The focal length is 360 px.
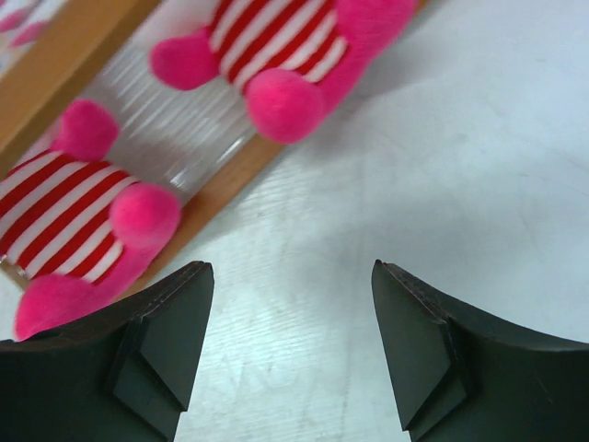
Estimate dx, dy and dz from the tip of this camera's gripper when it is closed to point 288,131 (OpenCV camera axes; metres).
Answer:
(0.001, -0.061, 0.025)

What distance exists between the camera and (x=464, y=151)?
0.858ft

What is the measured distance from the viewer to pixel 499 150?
10.21 inches

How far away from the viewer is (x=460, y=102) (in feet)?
0.85

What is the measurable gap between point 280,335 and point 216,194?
11.7cm

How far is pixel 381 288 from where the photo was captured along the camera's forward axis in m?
0.14

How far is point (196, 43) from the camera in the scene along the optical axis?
0.623ft

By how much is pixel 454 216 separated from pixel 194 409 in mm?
249

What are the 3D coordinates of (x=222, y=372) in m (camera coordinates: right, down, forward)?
(-0.055, 0.119, 0.282)

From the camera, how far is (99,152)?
8.41 inches

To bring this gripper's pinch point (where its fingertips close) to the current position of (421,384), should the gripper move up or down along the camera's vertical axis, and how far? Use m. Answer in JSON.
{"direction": "down", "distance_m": 0.024}

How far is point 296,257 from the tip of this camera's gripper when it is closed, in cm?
12.6

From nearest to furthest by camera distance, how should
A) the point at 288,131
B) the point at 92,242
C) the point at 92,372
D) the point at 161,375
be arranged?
the point at 92,372 → the point at 161,375 → the point at 288,131 → the point at 92,242

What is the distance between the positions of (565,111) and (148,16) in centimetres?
27.7

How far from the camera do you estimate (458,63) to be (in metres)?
0.26

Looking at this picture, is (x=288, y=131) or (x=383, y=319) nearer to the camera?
(x=383, y=319)

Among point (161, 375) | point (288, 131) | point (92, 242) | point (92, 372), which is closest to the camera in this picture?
point (92, 372)

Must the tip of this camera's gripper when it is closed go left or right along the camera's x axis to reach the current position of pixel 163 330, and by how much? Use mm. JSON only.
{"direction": "left", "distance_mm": 33}

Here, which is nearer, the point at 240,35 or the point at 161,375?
the point at 161,375

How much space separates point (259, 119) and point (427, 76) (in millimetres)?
153

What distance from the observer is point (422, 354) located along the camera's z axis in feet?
0.30

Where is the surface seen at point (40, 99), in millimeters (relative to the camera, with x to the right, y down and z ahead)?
(-85, -40, 120)

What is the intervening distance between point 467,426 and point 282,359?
220mm

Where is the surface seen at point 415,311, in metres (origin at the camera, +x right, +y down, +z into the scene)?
(0.033, 0.025, 0.097)

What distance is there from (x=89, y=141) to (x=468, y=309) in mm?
207

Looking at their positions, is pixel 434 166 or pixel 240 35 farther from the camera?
pixel 434 166

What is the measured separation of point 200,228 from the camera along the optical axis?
0.27 m
